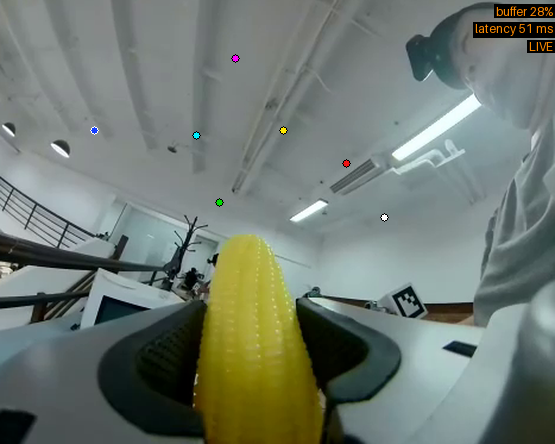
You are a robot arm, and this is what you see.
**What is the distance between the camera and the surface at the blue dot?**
9.6 ft.

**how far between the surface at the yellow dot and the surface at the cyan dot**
5.7 ft.

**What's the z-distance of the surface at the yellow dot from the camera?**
8.8 ft.

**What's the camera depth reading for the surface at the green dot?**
14.7 ft.

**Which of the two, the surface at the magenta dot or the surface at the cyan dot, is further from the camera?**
The surface at the cyan dot.

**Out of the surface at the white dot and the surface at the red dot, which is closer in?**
The surface at the red dot.

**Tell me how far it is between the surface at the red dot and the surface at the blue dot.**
20.1 ft.

